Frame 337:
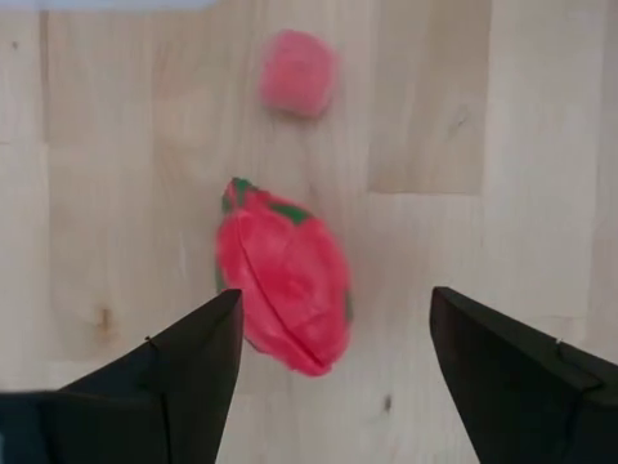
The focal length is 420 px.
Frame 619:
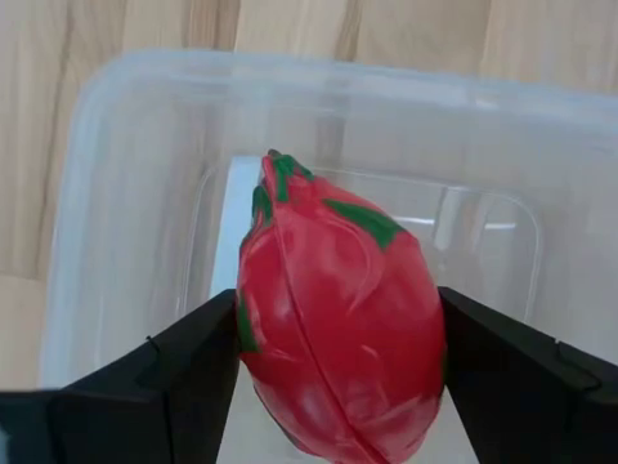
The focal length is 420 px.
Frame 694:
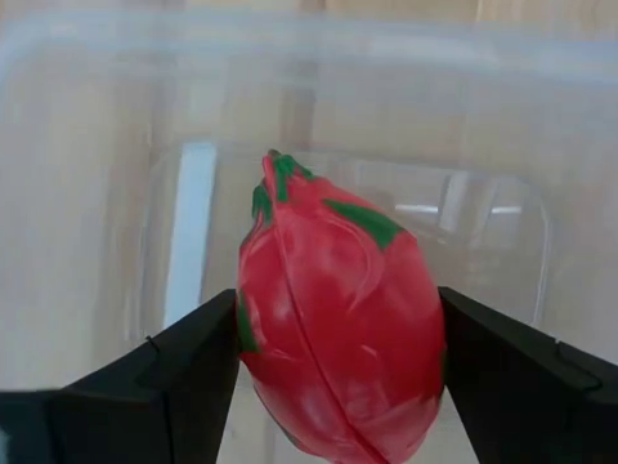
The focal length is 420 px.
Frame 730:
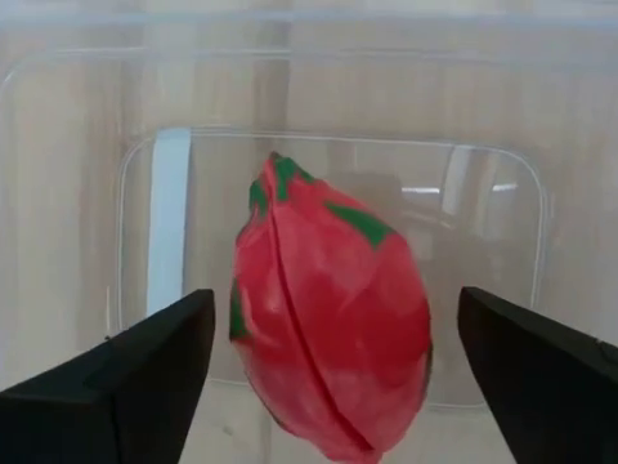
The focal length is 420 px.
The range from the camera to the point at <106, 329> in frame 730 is one hundred thirty-nine millimetres.
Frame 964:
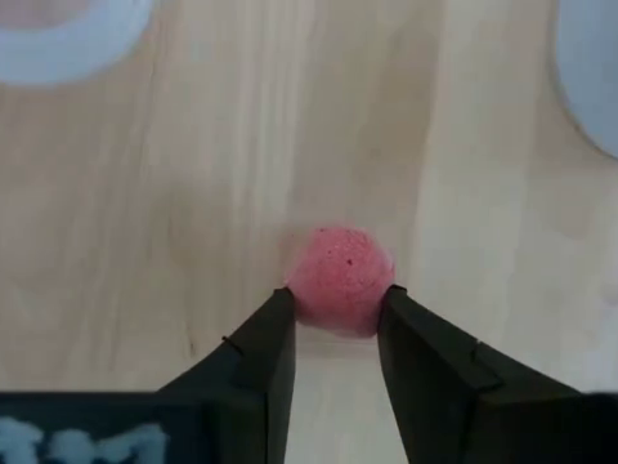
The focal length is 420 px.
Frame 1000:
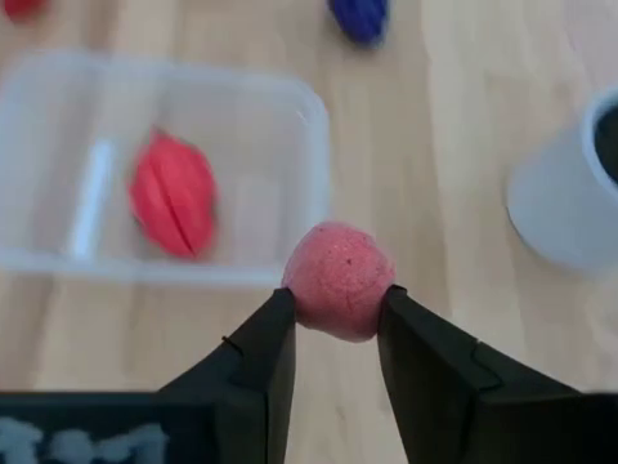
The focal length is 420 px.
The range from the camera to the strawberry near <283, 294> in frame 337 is one hundred thirty-nine millimetres.
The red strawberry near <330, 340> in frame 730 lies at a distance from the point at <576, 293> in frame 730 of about eighty-three millimetres.
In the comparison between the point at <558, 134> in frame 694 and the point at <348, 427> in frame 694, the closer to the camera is the point at <348, 427> in frame 694.
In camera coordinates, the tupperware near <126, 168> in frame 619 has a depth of one hundred sixty-six millimetres.
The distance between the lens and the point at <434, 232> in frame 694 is one hundred thirty-four millimetres.
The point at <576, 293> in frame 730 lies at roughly one hundred twenty-five millimetres from the camera.
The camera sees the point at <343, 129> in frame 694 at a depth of one hundred thirty-four millimetres.
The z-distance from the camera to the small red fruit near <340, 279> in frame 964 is one hundred five millimetres.
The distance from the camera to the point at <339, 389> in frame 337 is one hundred eighty-three millimetres.
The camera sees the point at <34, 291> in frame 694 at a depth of one hundred forty-seven millimetres.
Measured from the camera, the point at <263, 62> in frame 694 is one hundred thirty-five millimetres away.
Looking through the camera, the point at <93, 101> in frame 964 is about one hundred nineteen millimetres away.
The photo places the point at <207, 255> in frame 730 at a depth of one hundred thirty-four millimetres.
